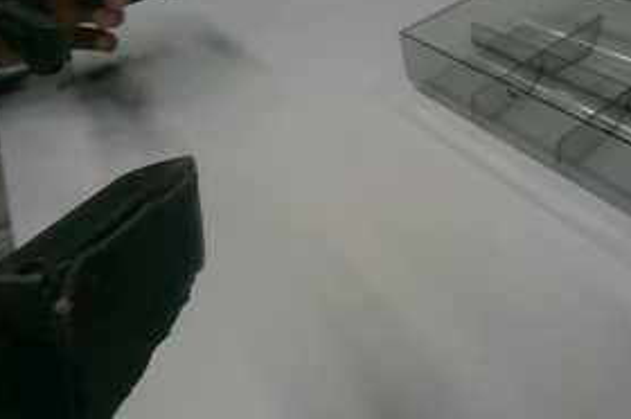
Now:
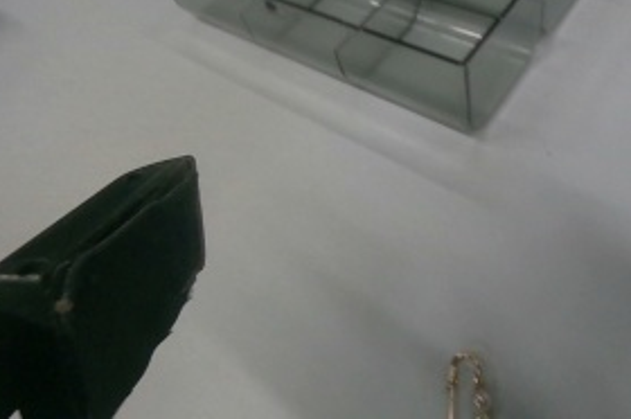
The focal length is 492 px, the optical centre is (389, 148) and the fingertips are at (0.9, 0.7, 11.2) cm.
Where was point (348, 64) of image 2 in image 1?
[565, 152]
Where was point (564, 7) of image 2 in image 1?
out of view
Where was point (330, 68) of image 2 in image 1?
[541, 153]
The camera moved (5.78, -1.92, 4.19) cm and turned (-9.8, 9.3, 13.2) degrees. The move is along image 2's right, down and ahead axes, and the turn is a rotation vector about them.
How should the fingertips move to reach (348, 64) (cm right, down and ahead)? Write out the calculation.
In image 1: (565, 152)
Lens distortion: small
Without the rotation = (565, 152) rotated by (9.8, -9.3, -13.2) degrees = (469, 39)
Disparity in x = 469 − 348 = 121 px
Pixels from centre = 469 − 389 = 80 px
Depth = (focal length × move right − pixels from centre × move ahead) / disparity = (492 × 5.78 − 80 × 4.19) / 121 = (2843.76 − 335.2) / 121 = 2508.56 / 121 = 20.7 cm
Right of the camera = (x − centre x) × depth / focal length = (348 − 389) × 20.7 / 492 = -1.7 cm
Down from the camera = (y − centre y) × depth / focal length = (64 − 148) × 20.7 / 492 = -3.5 cm
From the fingertips = (right, down, depth) − fingertips = (-1.7, -3.5, 20.7) − (0.9, 0.7, 11.2) = (-2.6, -4.2, 9.5) cm
Would closing now pinch that exact spot? no
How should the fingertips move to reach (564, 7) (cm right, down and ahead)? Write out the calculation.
In image 1: out of view, so can't triangulate
Depth by eye ≈ 21.9 cm
Right of the camera = (x − centre x) × depth / focal length = (564 − 389) × 21.9 / 492 = 7.8 cm
Down from the camera = (y − centre y) × depth / focal length = (7 − 148) × 21.9 / 492 = -6.3 cm
From the fingertips = (right, down, depth) − fingertips = (7.8, -6.3, 21.9) − (0.9, 0.7, 11.2) = (6.9, -7.0, 10.7) cm
Would closing now pinch that exact spot? no
